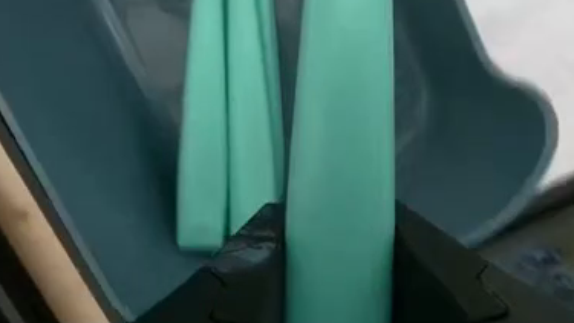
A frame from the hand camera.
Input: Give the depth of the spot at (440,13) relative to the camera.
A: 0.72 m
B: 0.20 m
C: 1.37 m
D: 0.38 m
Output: B
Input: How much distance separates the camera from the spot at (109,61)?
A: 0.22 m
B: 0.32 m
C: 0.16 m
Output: A
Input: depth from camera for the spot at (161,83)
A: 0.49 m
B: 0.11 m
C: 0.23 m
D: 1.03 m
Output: C
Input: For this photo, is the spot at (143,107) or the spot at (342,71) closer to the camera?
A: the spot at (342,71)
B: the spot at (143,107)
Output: A
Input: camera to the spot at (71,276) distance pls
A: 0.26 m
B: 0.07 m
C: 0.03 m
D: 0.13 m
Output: A
